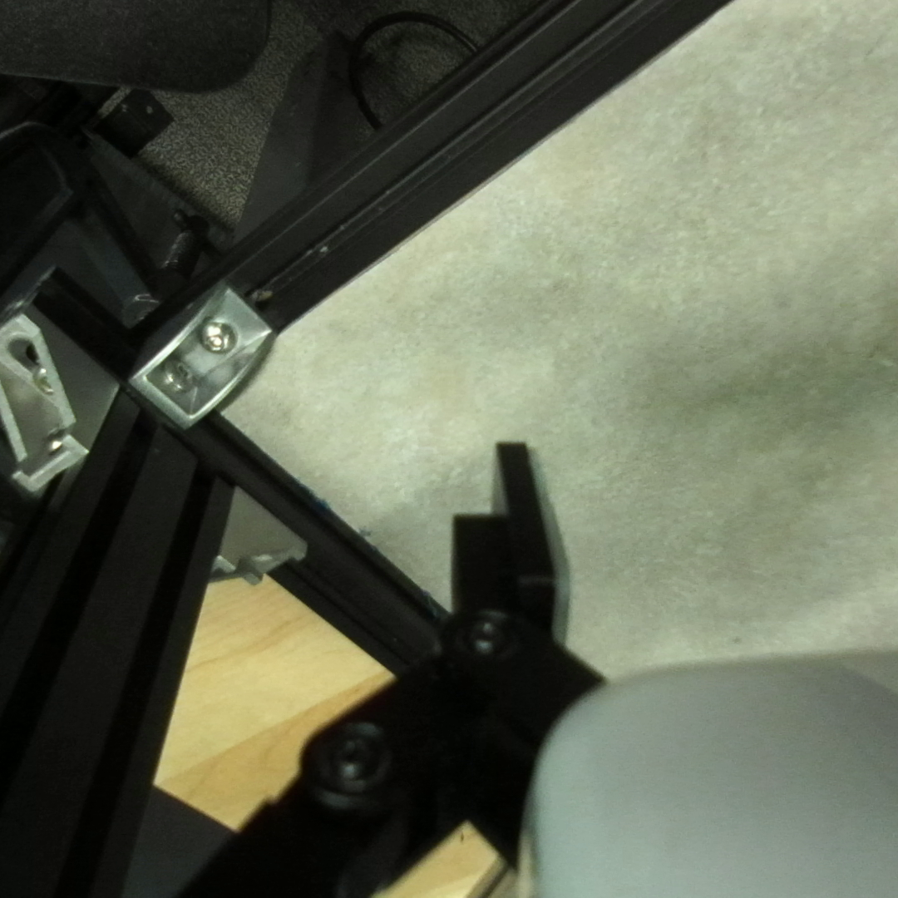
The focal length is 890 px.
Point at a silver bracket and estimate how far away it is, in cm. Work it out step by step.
Location: (203, 362)
Endpoints: (154, 403), (252, 308)
Size in the image = √((252 - 154)² + (403 - 308)²) = 136 px
True size ≈ 3.4 cm
Distance = focal length · true size / size in the image = 890 · 3.4 / 136 = 22.2 cm
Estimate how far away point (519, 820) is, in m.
0.109
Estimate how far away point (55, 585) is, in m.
0.172
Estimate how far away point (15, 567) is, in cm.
17.4
